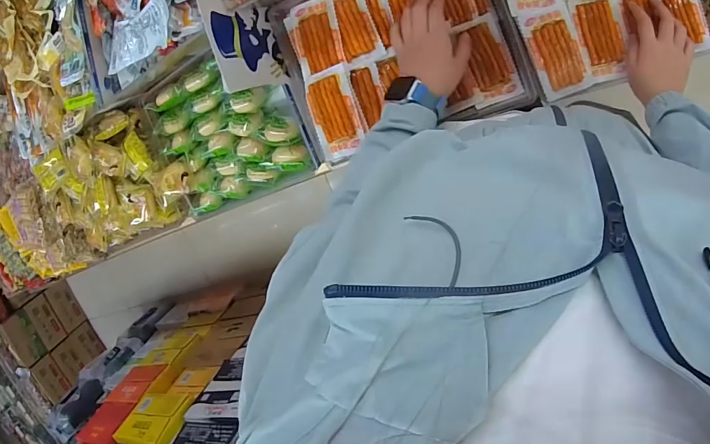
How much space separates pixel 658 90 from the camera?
0.434 m

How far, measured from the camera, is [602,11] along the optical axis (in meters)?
0.448

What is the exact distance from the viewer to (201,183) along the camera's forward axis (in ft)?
2.381

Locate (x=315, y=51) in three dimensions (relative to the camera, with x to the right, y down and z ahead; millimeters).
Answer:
(-60, -230, 562)

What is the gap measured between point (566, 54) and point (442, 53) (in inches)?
6.44

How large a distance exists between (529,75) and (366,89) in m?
0.219

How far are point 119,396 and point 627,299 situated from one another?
1.577 meters

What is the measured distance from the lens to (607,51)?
1.527 feet

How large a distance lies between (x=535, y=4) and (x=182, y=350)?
1.519 m

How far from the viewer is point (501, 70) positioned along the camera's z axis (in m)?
0.530

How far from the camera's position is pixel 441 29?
1.592 ft

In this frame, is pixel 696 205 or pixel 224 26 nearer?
pixel 696 205

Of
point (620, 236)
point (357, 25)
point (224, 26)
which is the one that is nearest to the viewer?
point (620, 236)

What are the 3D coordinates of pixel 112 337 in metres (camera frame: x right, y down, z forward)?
(-1.602, 0.756, 2.431)

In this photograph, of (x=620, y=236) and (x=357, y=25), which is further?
(x=357, y=25)

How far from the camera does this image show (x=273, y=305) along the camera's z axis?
0.951ft

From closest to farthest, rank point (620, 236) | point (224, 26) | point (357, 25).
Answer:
point (620, 236) < point (224, 26) < point (357, 25)

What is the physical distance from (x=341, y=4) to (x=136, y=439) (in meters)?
1.171

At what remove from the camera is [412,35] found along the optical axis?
0.498 m

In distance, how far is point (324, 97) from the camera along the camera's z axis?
0.569m

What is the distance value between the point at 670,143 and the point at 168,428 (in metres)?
1.219

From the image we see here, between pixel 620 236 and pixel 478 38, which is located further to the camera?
pixel 478 38

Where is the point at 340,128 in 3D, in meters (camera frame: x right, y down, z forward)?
(-0.021, -0.124, 0.576)
